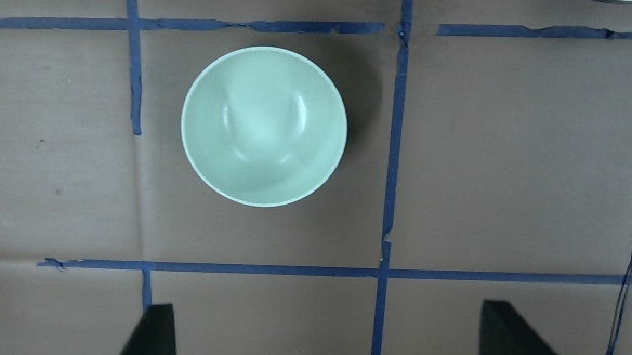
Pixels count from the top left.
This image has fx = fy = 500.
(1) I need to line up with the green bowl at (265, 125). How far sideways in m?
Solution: 0.034 to the left
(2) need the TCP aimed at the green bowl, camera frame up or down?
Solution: up
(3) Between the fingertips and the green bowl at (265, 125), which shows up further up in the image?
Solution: the green bowl at (265, 125)
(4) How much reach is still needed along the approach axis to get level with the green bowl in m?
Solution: 0.303
